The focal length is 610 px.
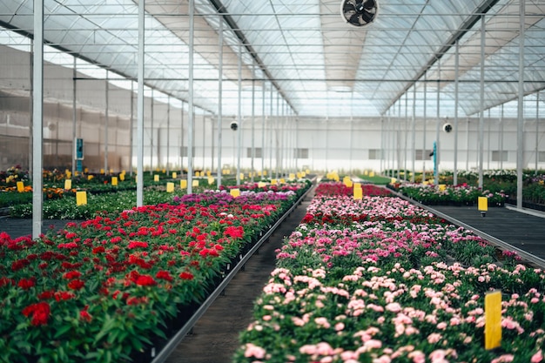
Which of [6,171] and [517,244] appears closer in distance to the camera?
[517,244]

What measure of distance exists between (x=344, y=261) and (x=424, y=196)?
43.7 feet

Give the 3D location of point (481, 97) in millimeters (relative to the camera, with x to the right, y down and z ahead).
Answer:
(7243, -2921, 21031)

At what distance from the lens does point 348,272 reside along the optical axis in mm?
6410

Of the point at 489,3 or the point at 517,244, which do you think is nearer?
the point at 517,244

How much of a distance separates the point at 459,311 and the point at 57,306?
330 centimetres

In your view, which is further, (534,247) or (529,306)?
(534,247)

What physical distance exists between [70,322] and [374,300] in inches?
101

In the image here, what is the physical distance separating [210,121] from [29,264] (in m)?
55.1

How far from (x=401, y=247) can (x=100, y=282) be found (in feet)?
15.3

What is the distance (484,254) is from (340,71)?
34.3 metres

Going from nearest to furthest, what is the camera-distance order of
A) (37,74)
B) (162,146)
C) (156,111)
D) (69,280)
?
(69,280) → (37,74) → (156,111) → (162,146)

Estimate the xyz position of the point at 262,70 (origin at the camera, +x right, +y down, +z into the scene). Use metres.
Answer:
(-0.58, -6.38, 35.06)

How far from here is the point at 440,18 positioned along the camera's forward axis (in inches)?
918

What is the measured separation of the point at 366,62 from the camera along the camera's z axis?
120 feet

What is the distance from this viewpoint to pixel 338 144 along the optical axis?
2462 inches

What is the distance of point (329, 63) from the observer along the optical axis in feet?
125

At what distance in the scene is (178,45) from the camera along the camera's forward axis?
3042cm

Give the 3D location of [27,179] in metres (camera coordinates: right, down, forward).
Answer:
(-8.57, -0.06, 21.27)

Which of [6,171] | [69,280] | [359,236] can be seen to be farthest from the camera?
[6,171]

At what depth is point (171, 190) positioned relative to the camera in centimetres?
1889

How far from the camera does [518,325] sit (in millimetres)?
4785

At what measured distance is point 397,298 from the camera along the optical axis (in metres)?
5.51
